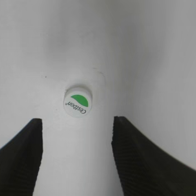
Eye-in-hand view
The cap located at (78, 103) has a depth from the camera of 20.5 cm.
